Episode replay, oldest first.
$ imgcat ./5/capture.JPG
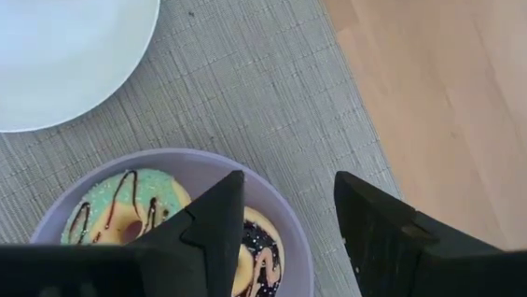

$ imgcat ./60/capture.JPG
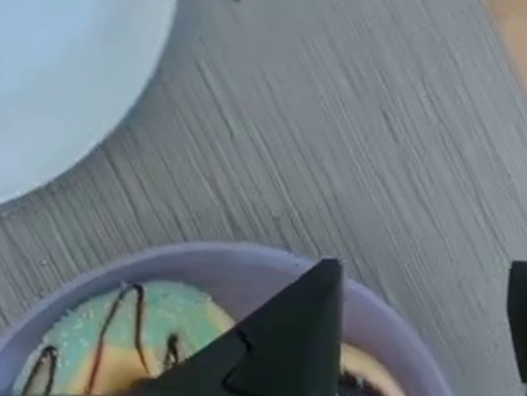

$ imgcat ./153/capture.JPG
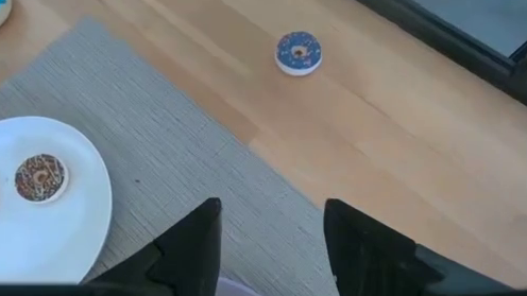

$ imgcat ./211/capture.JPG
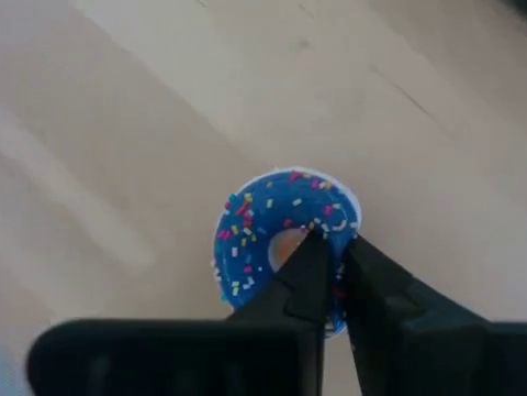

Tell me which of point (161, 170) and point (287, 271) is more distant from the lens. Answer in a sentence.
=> I'd go with point (161, 170).
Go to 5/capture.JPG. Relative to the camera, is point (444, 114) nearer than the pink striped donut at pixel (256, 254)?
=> no
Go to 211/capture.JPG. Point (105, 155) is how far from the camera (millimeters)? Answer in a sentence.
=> Its depth is about 135 millimetres.
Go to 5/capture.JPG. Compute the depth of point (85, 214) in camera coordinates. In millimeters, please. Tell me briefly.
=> Close to 183 millimetres.
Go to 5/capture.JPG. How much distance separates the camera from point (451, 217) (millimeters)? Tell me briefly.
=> 253 millimetres.
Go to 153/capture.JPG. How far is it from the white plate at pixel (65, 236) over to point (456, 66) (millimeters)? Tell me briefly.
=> Estimated: 423 millimetres.
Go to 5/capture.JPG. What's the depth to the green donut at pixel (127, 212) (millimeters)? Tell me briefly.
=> Around 182 millimetres.
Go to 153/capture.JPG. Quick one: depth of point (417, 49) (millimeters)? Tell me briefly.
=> Around 375 millimetres.
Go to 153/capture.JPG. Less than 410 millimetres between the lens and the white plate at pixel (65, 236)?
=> yes
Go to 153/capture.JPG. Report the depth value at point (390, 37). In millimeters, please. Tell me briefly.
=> Approximately 382 millimetres.
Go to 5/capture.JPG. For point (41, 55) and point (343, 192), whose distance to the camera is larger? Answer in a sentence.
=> Point (41, 55) is further away.
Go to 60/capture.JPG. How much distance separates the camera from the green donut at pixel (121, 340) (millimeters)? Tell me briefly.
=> Looks like 197 millimetres.
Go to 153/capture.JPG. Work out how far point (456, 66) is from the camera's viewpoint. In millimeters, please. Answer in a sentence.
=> Its depth is about 366 millimetres.
